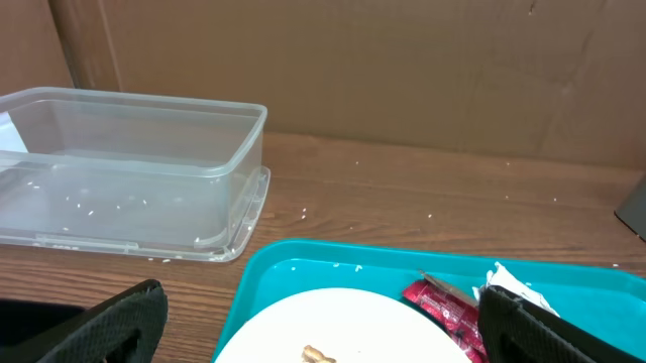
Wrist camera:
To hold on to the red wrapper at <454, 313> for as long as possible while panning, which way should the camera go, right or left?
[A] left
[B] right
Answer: B
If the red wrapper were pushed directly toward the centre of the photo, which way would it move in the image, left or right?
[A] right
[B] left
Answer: B
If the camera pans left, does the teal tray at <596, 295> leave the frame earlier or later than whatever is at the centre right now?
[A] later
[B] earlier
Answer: B
